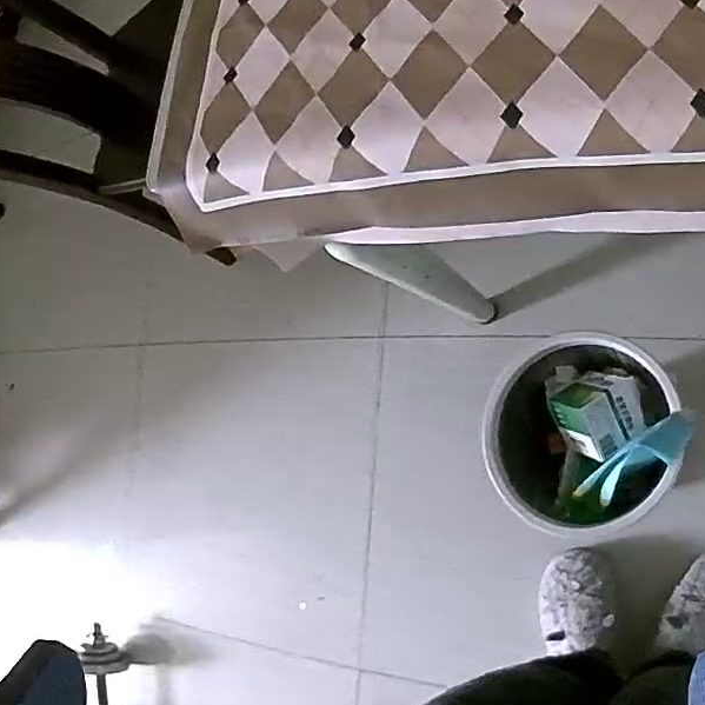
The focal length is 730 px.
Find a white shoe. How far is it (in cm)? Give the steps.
Location: (577, 583)
Edge pixels: (537, 605), (616, 596)
Size in pixels = sqrt((616 - 537)^2 + (605 - 596)^2) = 80 px
Actual size: about 12.2 cm
Distance from the camera = focal length * actual size / size in pixels = 730 * 12.2 / 80 = 111.3 cm
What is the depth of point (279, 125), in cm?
51.4
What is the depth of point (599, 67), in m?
0.406
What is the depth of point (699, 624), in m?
0.954
